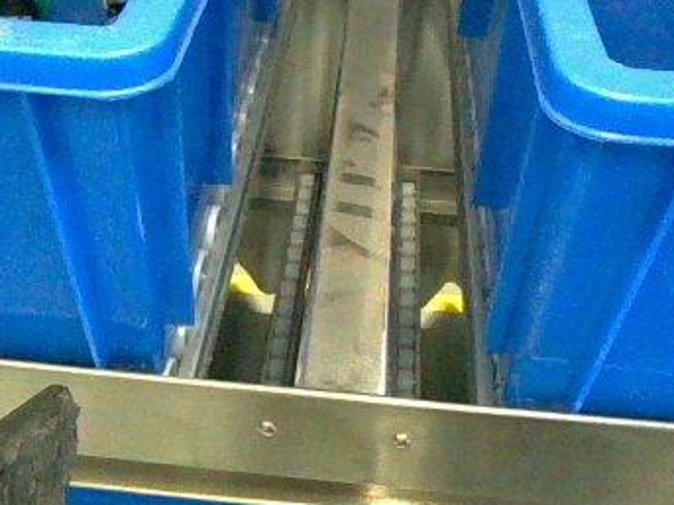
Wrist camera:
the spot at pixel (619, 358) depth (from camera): 29.7 cm.
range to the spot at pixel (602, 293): 27.1 cm.
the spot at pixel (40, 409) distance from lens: 9.4 cm.
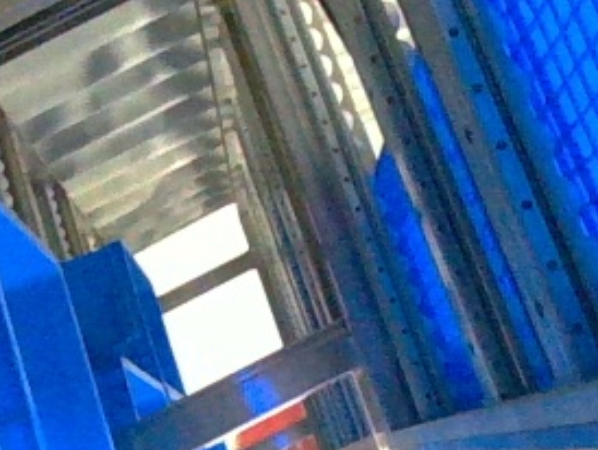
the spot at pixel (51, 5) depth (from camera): 128.3 cm.
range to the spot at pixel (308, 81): 110.5 cm.
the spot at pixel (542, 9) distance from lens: 52.6 cm.
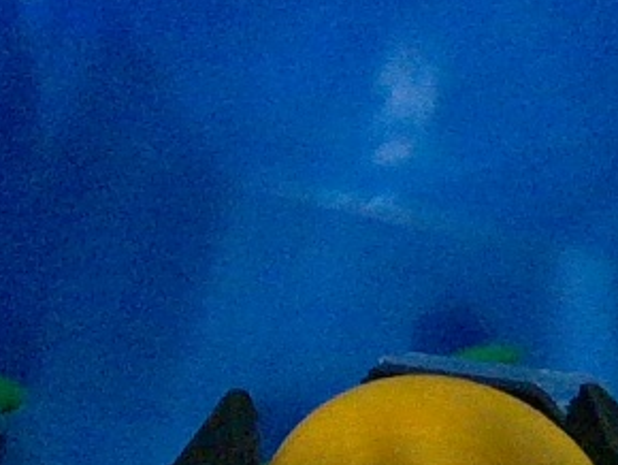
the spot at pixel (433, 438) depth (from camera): 8.0 cm.
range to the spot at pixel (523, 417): 8.3 cm.
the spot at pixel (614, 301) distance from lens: 42.1 cm.
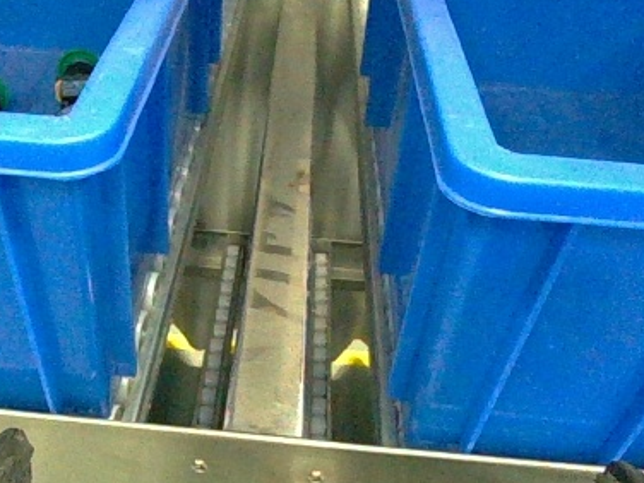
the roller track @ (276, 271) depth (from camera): 39.3 cm.
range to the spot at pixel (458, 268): 25.3 cm.
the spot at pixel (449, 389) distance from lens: 29.2 cm.
